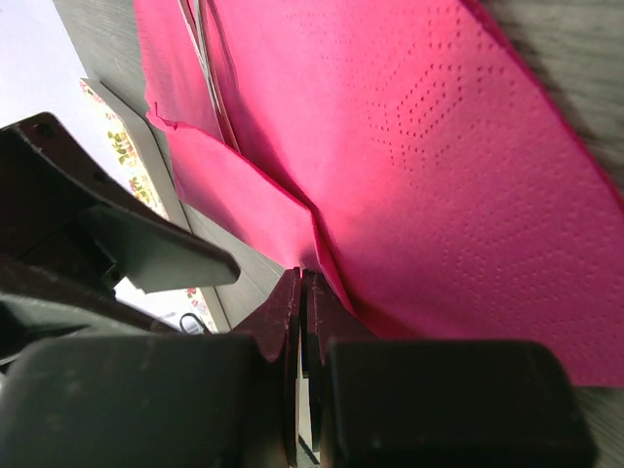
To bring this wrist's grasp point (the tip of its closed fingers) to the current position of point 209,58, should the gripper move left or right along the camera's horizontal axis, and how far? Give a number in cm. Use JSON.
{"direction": "left", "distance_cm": 3.4}

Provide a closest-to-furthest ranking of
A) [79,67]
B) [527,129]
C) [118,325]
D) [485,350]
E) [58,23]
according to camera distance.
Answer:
1. [485,350]
2. [527,129]
3. [118,325]
4. [58,23]
5. [79,67]

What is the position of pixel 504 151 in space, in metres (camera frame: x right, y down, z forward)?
(0.031, -0.013, 0.061)

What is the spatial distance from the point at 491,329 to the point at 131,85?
0.969ft

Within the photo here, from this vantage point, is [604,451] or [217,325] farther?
[217,325]

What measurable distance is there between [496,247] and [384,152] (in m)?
0.031

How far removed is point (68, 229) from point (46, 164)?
0.034 metres

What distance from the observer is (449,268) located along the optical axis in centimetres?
8.4

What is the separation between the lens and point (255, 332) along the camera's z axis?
84 millimetres

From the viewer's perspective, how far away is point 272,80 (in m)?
0.110

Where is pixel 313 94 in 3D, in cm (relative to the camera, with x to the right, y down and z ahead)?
(0.0, -3.5, 9.7)

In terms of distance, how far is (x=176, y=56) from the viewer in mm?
166

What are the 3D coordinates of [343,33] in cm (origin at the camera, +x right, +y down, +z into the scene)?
(0.6, -4.1, 7.9)

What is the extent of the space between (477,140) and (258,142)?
0.088m

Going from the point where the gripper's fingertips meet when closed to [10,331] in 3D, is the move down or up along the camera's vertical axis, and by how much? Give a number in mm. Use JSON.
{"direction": "down", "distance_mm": 24}

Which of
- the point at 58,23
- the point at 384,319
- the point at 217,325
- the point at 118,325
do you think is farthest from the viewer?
the point at 58,23

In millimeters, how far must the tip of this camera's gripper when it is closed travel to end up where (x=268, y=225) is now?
26

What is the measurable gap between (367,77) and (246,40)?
0.166 feet

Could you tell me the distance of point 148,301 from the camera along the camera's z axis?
30.32 inches

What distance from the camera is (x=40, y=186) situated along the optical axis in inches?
7.10

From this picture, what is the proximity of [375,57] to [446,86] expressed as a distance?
0.017m

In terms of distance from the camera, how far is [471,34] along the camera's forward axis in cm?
5.6

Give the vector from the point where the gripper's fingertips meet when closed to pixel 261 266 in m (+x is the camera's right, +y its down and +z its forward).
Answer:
(-0.026, 0.001, 0.066)

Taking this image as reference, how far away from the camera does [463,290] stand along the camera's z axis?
8.3cm

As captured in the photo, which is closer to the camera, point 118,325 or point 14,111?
point 118,325

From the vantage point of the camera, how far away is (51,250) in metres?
0.182

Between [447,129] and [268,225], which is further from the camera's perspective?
[268,225]
